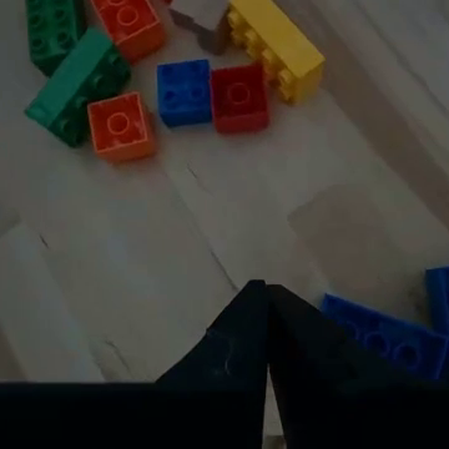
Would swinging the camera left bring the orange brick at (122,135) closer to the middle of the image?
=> yes
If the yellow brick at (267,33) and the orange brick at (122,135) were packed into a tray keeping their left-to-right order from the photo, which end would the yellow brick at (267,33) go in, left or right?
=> right
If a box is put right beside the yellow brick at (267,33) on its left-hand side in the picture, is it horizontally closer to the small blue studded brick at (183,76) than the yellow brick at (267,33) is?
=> yes
